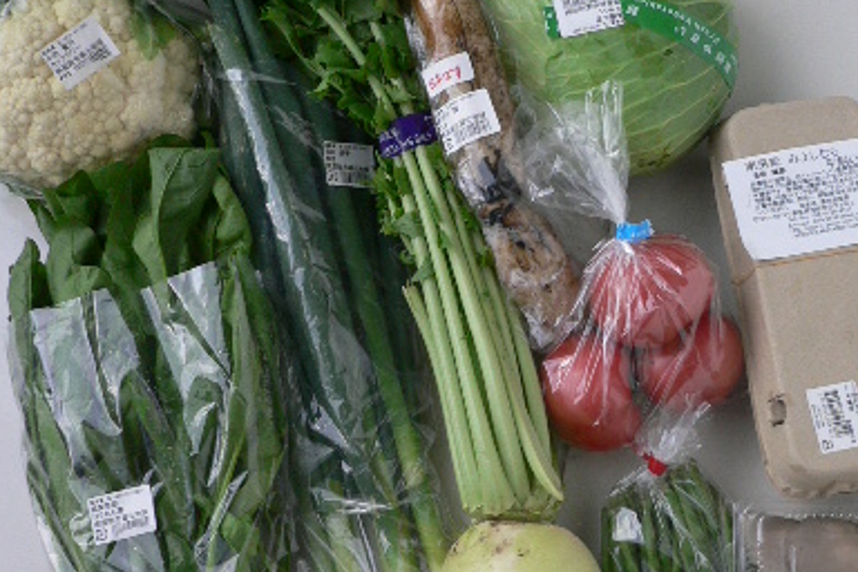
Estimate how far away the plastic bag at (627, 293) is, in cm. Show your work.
Edge pixels: (547, 106), (675, 418)
Real size ≈ 21.0 cm
Size in pixels = sqrt((675 - 547)^2 + (418 - 106)^2) = 337 px
Focal length ≈ 1440 px
Depth = focal length * real size / size in pixels = 1440 * 21.0 / 337 = 89.7 cm
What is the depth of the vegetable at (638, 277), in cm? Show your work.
Edge pixels: (536, 104), (625, 448)
Real size ≈ 22.1 cm
Size in pixels = sqrt((625 - 536)^2 + (448 - 104)^2) = 355 px
Depth = focal length * real size / size in pixels = 1440 * 22.1 / 355 = 89.6 cm
